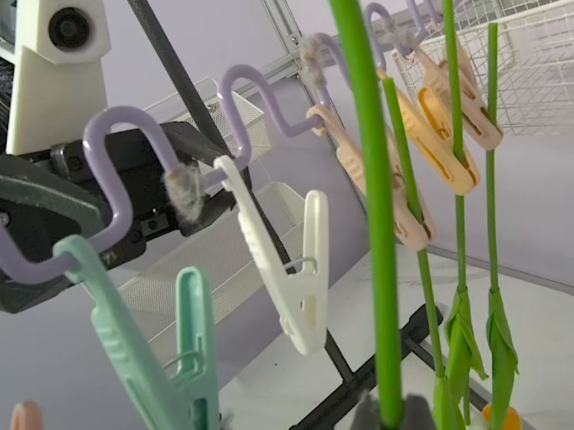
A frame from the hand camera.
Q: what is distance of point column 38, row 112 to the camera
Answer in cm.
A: 26.5 cm.
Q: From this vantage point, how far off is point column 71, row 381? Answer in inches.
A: 31.2 in.
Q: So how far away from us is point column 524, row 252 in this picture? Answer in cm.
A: Depth: 61.0 cm.
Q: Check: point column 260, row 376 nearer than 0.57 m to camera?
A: Nope
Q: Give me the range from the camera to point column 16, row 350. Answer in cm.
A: Maybe 76.2 cm.
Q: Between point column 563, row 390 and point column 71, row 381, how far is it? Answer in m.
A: I'd say 0.704 m.
